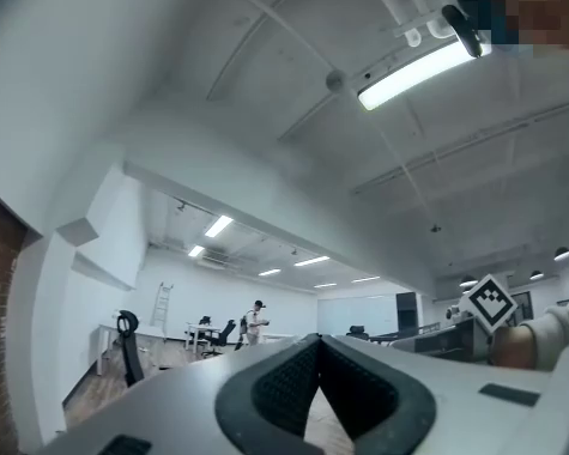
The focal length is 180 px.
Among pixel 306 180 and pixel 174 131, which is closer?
pixel 174 131

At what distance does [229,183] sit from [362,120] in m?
1.730

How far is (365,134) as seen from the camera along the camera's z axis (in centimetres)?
211.7

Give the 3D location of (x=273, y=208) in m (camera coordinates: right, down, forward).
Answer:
(-0.116, -0.198, 1.937)

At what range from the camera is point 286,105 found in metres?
1.864

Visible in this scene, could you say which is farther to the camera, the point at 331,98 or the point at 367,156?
the point at 367,156

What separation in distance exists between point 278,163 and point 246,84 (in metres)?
0.951

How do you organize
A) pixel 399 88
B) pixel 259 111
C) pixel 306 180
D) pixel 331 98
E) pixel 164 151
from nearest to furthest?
pixel 399 88
pixel 164 151
pixel 331 98
pixel 259 111
pixel 306 180

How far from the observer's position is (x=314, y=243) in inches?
85.72

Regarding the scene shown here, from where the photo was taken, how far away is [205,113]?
170.9 cm

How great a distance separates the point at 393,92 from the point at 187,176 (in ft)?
5.921

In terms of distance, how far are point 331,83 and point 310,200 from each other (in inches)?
54.54

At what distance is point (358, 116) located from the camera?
6.315 feet

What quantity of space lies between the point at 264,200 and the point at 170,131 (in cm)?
109.4

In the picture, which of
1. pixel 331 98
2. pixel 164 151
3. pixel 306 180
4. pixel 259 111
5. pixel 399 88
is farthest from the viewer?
pixel 306 180

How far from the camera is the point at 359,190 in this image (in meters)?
2.991

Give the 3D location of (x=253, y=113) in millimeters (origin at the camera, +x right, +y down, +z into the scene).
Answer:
(-397, -1343, 1994)

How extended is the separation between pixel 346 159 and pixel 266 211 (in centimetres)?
155.5

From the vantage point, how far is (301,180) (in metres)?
2.334

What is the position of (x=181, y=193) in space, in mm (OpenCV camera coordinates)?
(-903, -306, 1525)

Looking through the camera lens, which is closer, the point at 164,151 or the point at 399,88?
the point at 399,88

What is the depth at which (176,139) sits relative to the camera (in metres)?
1.465

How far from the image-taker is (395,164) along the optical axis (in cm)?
239.2
